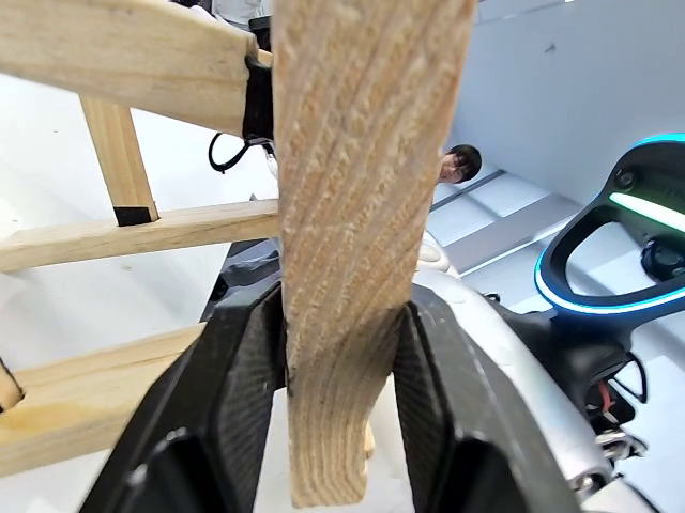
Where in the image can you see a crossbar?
(113,154)

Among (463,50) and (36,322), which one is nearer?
(463,50)

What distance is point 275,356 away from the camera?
77 millimetres

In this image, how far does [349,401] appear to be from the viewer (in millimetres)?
87

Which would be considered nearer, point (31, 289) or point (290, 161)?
point (290, 161)

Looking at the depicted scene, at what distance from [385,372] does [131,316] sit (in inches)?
13.59

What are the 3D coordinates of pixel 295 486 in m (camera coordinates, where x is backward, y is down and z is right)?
(-0.107, 0.071, -0.015)

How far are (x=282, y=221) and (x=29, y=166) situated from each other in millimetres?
391

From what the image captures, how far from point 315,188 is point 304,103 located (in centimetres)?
1.5

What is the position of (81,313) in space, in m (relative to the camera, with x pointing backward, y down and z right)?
(-0.289, 0.036, -0.231)

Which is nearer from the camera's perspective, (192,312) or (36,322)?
(36,322)

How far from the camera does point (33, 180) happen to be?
1.013 feet

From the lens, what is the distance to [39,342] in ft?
0.799

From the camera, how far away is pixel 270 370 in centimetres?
7.4

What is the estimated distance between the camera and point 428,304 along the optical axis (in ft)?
0.235

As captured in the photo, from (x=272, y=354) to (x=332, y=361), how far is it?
14mm

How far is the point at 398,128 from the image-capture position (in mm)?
60

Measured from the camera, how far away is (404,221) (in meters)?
0.066
